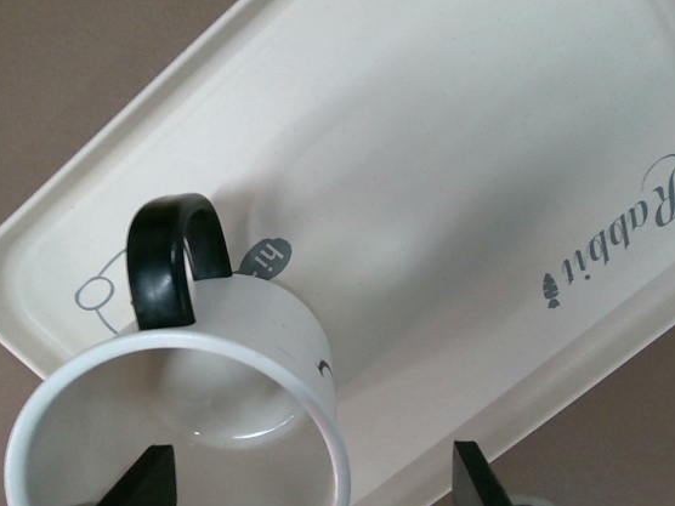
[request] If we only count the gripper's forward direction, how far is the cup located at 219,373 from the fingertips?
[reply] Approximately 4.8 cm.
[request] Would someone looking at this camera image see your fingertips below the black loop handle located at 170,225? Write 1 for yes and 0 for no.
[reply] 1.
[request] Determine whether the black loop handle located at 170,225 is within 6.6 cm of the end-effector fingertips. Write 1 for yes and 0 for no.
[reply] 0
